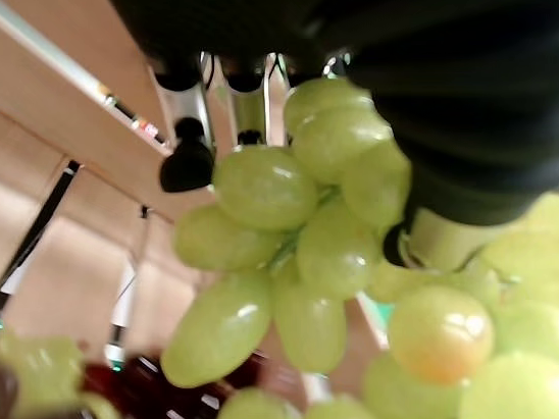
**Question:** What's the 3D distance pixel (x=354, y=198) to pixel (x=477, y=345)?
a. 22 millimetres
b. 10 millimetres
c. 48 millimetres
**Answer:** c

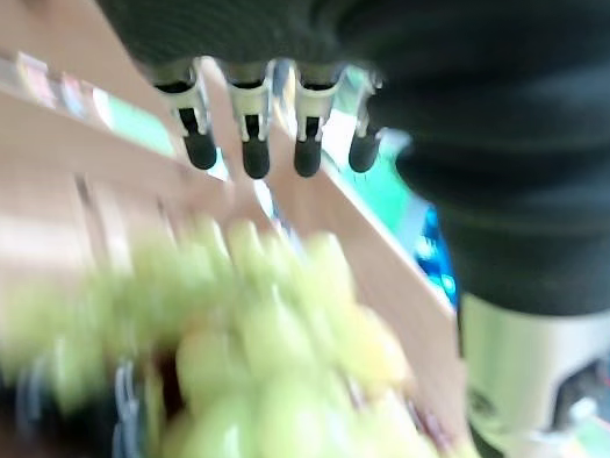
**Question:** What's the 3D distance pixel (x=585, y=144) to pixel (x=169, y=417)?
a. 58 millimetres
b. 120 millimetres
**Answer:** b

